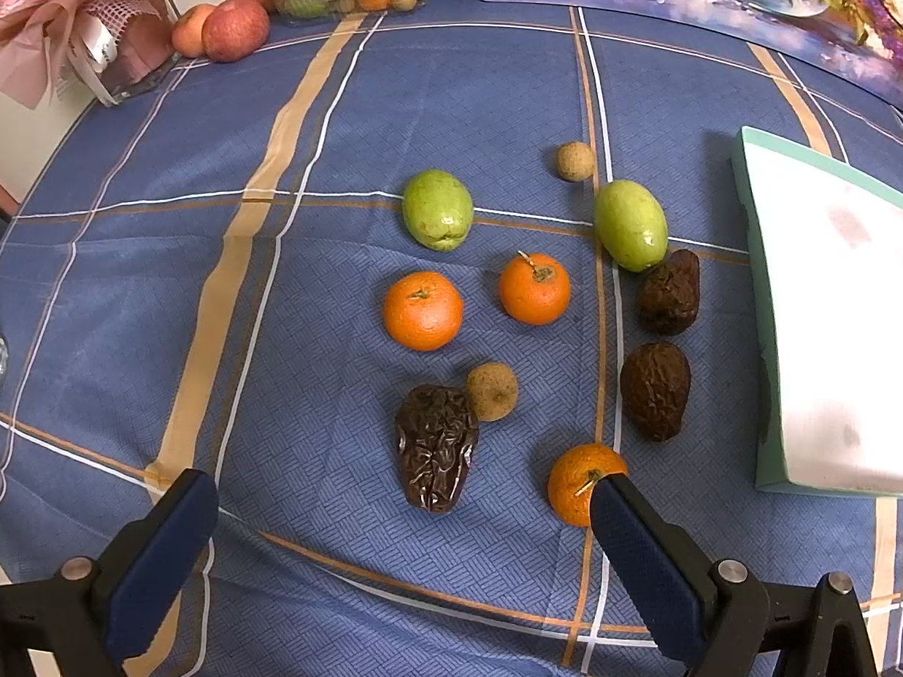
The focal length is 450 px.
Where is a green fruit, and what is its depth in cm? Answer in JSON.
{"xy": [439, 208], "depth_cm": 22.6}
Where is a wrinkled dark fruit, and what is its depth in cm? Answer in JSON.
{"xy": [435, 419], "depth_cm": 19.1}
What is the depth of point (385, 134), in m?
0.293
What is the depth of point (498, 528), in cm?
18.6
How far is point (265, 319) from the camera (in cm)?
25.4
